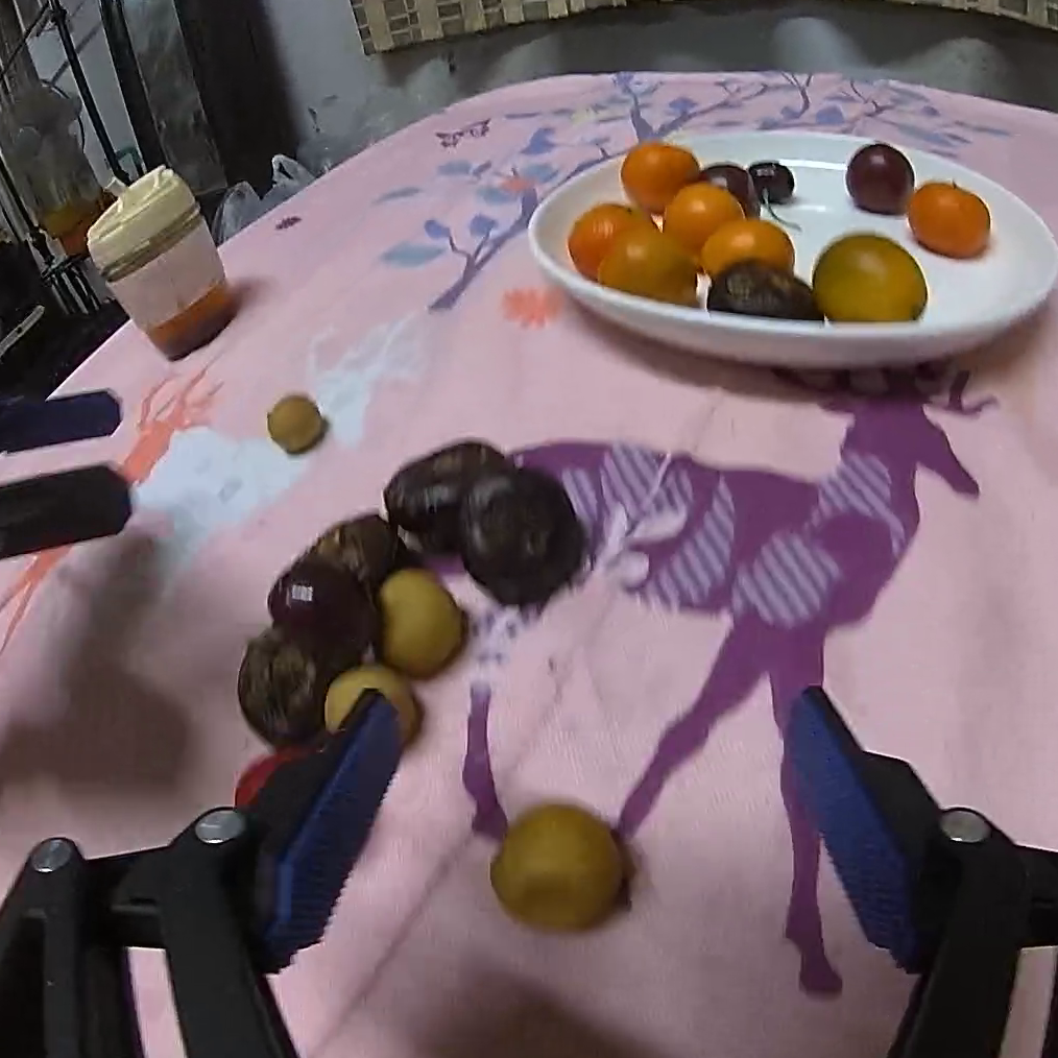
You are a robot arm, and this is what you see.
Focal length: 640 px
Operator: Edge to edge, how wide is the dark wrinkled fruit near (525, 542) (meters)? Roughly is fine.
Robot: 0.03 m
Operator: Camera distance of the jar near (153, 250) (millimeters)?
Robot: 304 mm
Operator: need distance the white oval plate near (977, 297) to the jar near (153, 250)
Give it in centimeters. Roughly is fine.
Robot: 46 cm
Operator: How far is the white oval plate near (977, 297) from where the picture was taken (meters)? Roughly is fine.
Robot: 0.23 m
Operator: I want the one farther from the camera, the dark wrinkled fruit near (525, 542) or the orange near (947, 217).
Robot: the orange
